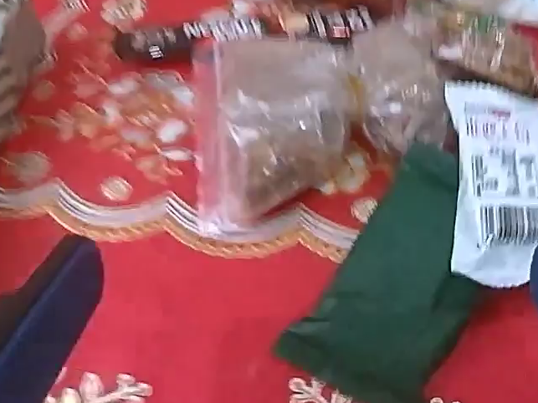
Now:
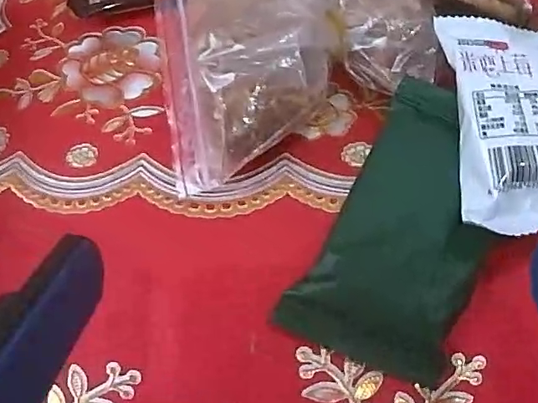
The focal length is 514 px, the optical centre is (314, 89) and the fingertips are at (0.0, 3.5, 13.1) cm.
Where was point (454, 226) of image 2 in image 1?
[445, 278]
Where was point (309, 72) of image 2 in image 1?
[327, 133]
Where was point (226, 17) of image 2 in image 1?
[255, 76]
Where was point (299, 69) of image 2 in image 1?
[317, 130]
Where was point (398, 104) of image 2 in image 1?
[407, 167]
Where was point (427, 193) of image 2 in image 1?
[424, 247]
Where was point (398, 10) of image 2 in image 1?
[415, 79]
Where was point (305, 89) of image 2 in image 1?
[323, 148]
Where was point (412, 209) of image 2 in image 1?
[409, 261]
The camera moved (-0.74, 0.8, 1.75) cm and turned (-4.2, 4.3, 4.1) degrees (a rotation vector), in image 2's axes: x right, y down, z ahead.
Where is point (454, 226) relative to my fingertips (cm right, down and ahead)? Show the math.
Match in image 1: (445, 278)
Lens distortion: too large to triangulate
Estimated depth ≈ 14.8 cm
Right of the camera ≈ 4.2 cm
Down from the camera ≈ 4.2 cm
Offset = (right, down, depth) − fingertips = (4.2, 4.2, 14.8) − (0.0, 3.5, 13.1) = (4.2, 0.7, 1.7) cm
Between the fingers? maybe
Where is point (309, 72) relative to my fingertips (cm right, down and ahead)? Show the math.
Match in image 1: (327, 133)
Lens distortion: small
Without the rotation = (327, 133) rotated by (4.2, -4.3, -4.1) degrees = (290, 96)
Parallax in y = 96 − 72 = 24 px
Pixels from centre = 96 − 89 = 7 px
Depth = (focal length × move down − pixels from centre × move ahead) / parallax = (514 × 0.8 − 7 × 1.75) / 24 = (411.2 − 12.25) / 24 = 398.95 / 24 = 16.6 cm
Right of the camera = (x − centre x) × depth / focal length = (309 − 314) × 16.6 / 514 = -0.2 cm
Down from the camera = (y − centre y) × depth / focal length = (72 − 89) × 16.6 / 514 = -0.5 cm
Offset = (right, down, depth) − fingertips = (-0.2, -0.5, 16.6) − (0.0, 3.5, 13.1) = (-0.2, -4.0, 3.5) cm
Between the fingers? no
